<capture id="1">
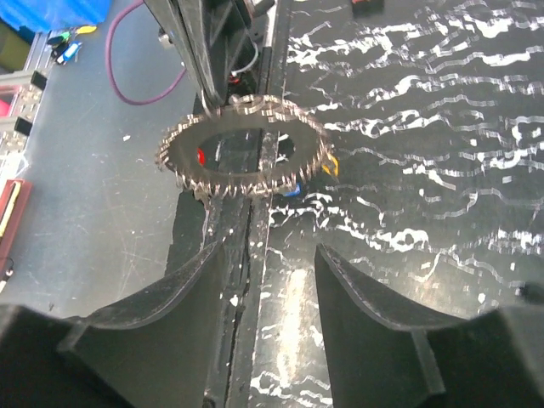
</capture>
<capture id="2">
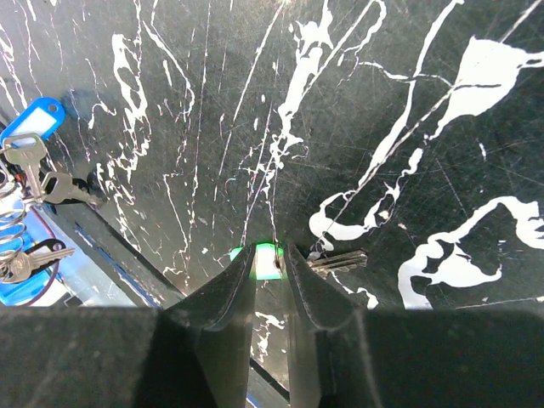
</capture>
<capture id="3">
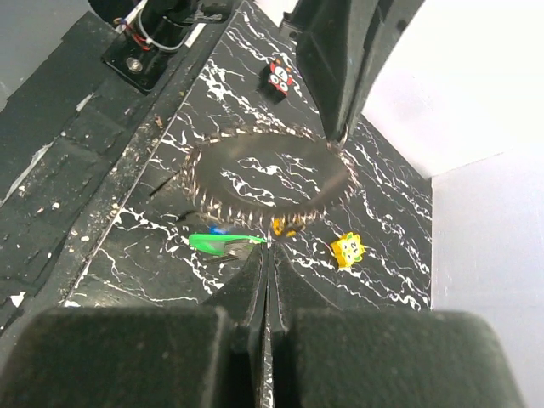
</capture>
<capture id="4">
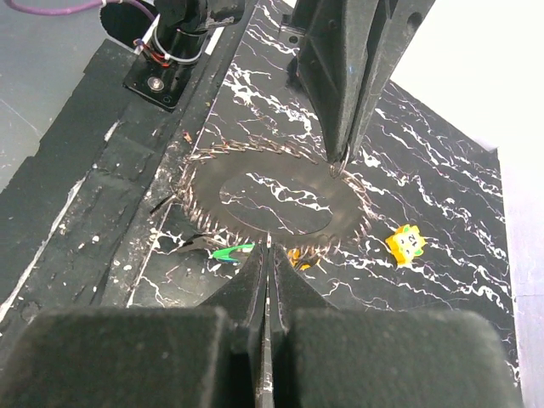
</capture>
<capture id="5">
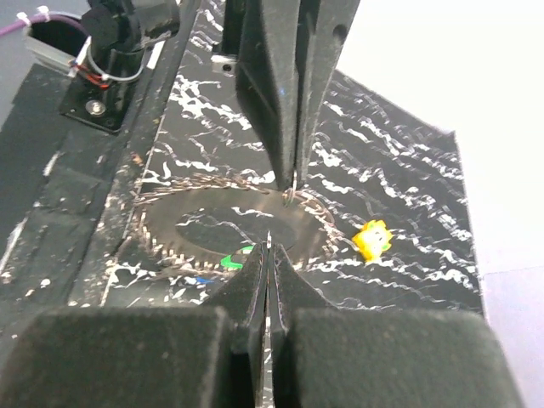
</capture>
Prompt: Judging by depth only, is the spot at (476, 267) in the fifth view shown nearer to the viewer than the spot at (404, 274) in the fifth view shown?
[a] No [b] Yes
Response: a

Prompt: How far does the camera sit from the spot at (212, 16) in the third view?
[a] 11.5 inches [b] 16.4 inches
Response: b

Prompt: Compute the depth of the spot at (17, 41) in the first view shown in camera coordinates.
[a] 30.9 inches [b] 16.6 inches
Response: a

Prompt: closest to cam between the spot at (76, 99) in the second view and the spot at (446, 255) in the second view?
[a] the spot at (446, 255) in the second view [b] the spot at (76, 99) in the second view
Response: a

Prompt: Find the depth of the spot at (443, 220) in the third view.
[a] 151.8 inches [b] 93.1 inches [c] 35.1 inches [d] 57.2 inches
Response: c

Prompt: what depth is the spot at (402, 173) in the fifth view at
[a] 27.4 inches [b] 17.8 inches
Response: a

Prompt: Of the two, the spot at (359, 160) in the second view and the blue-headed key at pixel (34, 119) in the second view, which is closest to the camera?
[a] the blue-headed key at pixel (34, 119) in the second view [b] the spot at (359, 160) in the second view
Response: b

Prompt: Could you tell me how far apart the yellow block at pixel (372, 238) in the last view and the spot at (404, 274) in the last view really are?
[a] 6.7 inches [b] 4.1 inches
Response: b

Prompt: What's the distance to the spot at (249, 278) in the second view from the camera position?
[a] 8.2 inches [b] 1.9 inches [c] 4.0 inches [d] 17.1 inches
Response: c

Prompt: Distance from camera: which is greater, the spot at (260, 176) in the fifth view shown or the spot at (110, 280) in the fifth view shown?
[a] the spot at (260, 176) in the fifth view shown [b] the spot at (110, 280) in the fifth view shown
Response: a

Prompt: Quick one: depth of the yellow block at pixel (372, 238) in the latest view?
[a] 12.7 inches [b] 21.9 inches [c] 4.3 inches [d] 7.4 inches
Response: b

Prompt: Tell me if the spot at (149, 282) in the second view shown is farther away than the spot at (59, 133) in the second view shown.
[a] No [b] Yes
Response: b

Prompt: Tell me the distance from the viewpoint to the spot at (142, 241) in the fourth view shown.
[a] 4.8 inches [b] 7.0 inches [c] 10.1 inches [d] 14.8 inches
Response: d

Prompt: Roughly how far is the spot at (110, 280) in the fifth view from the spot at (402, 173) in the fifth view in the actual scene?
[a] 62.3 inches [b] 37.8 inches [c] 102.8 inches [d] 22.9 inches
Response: d

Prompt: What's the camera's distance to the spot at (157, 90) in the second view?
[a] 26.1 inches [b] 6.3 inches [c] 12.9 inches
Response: b

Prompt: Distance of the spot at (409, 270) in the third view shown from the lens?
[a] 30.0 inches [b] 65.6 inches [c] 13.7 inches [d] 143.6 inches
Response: a

